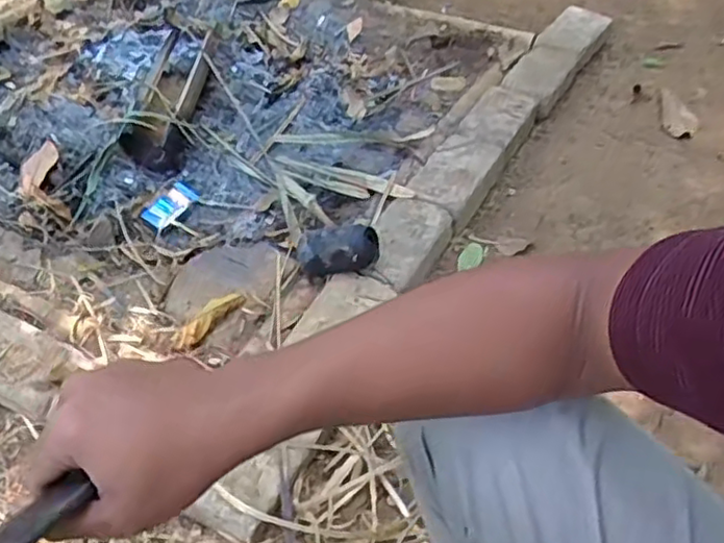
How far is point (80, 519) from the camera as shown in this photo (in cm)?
32.4

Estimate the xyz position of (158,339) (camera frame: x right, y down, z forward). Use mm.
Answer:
(-284, 94, 935)

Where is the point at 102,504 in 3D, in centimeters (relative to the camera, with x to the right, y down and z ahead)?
(-12.7, 11.4, 32.1)

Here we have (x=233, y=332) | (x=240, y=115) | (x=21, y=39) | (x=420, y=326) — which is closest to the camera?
(x=420, y=326)

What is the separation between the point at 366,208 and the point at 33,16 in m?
1.218

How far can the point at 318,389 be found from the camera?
0.360m

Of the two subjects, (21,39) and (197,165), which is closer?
(197,165)

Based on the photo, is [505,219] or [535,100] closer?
[505,219]

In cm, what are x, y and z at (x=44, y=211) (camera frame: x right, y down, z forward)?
(-58.6, -11.2, 123.2)

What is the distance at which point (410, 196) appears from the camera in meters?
1.168

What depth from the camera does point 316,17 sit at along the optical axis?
5.802 feet

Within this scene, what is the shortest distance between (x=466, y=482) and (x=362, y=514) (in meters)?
0.358

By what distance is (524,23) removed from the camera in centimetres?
185.6

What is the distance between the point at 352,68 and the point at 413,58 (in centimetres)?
13.9

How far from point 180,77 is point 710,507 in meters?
1.326

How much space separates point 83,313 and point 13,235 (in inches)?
10.75

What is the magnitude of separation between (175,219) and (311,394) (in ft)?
3.163

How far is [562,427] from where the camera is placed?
41.7cm

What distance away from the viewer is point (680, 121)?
1449 millimetres

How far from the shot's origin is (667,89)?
4.970ft

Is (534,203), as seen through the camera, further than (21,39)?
No

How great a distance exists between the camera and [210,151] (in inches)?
52.13

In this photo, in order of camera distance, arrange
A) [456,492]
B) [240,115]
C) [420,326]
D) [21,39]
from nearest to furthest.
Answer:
[420,326]
[456,492]
[240,115]
[21,39]
